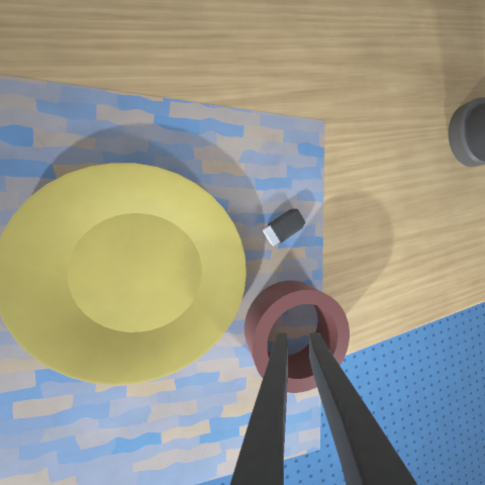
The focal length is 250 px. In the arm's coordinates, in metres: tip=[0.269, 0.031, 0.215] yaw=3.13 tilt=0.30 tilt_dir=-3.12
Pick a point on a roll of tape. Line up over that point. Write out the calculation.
Roll of tape: pixel (275, 306)
Going straight down, the gripper lands at: (255, 293)
Error right in the picture ≈ 0.009 m
Error up in the picture ≈ -0.001 m
Picture right, in the arm's axes = (cos(yaw), sin(yaw)) = (cos(3.13), sin(3.13)) = (-1.000, 0.012)
Picture up, in the arm's axes = (-sin(yaw), cos(yaw)) = (-0.012, -1.000)
Move = error right · picture right + error up · picture up = 0.009 · (-1.000, 0.012) + (-0.001) · (-0.012, -1.000) = (-0.009, 0.001) m
Goal = tip + move = (0.269, 0.031) + (-0.009, 0.001) = (0.260, 0.032) m
Length of the move = √((-0.009)² + 0.001²) = 0.009 m
Lined up before the move (within 0.02 m)? 0.009 < 0.02, so yes
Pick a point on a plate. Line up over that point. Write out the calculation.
Plate: pixel (118, 274)
Going straight down, the gripper lands at: (255, 293)
Error right in the picture ≈ -0.131 m
Error up in the picture ≈ 0.032 m
Picture right, in the arm's axes = (cos(yaw), sin(yaw)) = (cos(3.13), sin(3.13)) = (-1.000, 0.012)
Picture up, in the arm's axes = (-sin(yaw), cos(yaw)) = (-0.012, -1.000)
Move = error right · picture right + error up · picture up = -0.131 · (-1.000, 0.012) + 0.032 · (-0.012, -1.000) = (0.131, -0.034) m
Goal = tip + move = (0.269, 0.031) + (0.131, -0.034) = (0.400, -0.003) m
Length of the move = √(0.131² + (-0.034)²) = 0.135 m
Lined up before the move (within 0.02 m)? 0.135 ≥ 0.02, so no
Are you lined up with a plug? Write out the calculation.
Plug: pixel (284, 226)
Going straight down, the gripper lands at: (255, 293)
Error right in the picture ≈ 0.031 m
Error up in the picture ≈ 0.074 m
Picture right, in the arm's axes = (cos(yaw), sin(yaw)) = (cos(3.13), sin(3.13)) = (-1.000, 0.012)
Picture up, in the arm's axes = (-sin(yaw), cos(yaw)) = (-0.012, -1.000)
Move = error right · picture right + error up · picture up = 0.031 · (-1.000, 0.012) + 0.074 · (-0.012, -1.000) = (-0.032, -0.074) m
Goal = tip + move = (0.269, 0.031) + (-0.032, -0.074) = (0.237, -0.043) m
Length of the move = √((-0.032)² + (-0.074)²) = 0.081 m
Lined up (within 0.02 m)? 0.081 ≥ 0.02, so no
